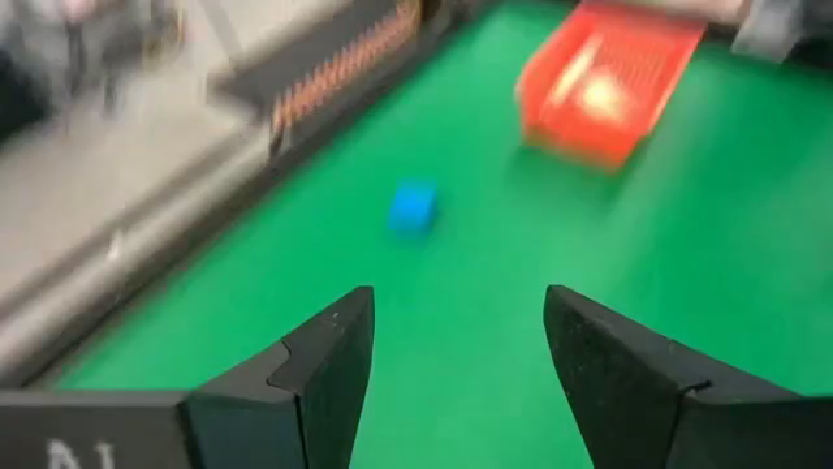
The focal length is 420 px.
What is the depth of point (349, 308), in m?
0.091
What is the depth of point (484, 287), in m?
0.292
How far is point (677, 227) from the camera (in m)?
0.314
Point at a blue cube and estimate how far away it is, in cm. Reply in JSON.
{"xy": [413, 206], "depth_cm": 32.1}
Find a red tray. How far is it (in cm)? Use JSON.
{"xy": [601, 78], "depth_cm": 37.4}
